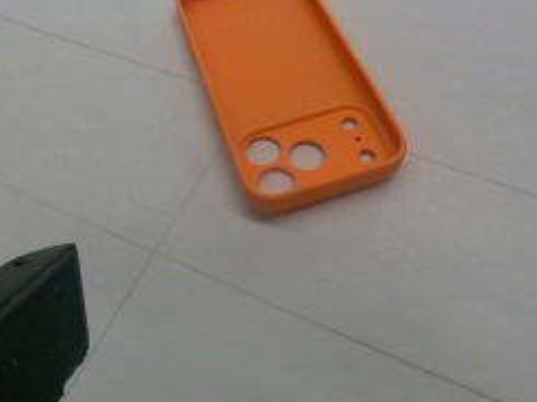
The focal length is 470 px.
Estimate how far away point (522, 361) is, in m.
0.179
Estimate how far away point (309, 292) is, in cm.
19.5
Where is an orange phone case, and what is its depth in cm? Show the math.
Location: (311, 131)
Edge pixels: (215, 108), (354, 57)
Apparent span = sqrt((354 - 215)^2 + (108 - 57)^2) = 148 px
Actual span: about 7.7 cm
Depth = focal length * actual span / apparent span = 470 * 7.7 / 148 = 24.5 cm
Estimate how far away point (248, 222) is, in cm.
21.1
